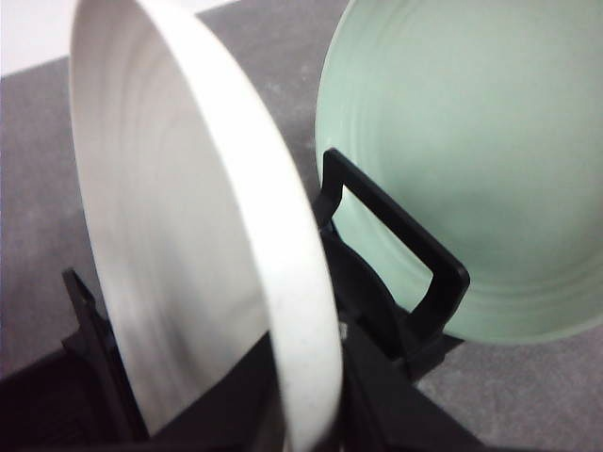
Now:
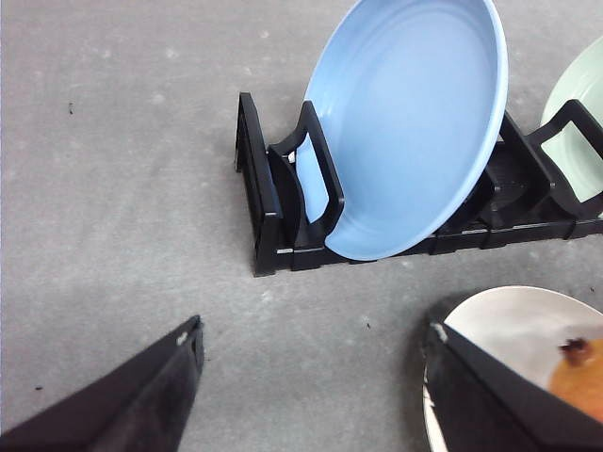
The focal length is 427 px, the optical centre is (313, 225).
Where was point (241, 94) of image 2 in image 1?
out of view
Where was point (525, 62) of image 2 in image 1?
[319, 76]
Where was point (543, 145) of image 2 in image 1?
[335, 223]
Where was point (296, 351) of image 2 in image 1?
out of view
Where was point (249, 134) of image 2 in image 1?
out of view
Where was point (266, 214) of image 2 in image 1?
out of view
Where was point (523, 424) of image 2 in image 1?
on the gripper
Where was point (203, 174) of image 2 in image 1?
out of view
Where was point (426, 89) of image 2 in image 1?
out of view
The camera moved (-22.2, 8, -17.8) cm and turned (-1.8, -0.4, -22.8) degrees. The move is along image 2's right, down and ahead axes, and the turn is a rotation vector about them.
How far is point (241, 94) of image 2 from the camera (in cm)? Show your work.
Same point in image 1: out of view, so can't triangulate
Estimated depth ~ 33.3 cm
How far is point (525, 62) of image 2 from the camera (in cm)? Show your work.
Same point in image 1: (319, 76)
Lens distortion: small
Corrected for the turn = (319, 76) rotated by (1.8, 0.4, 22.8) degrees = (383, 76)
Parallax in x = 383 - 525 = -142 px
Pixels from centre = 383 - 313 = 70 px
Depth = (focal length * move right - pixels from centre * move ahead) / parallax = (427 * (-22.2) - 70 * (-17.8)) / (-142) = (-9479.4 - (-1246)) / (-142) = -8233.4 / (-142) = 58.0 cm
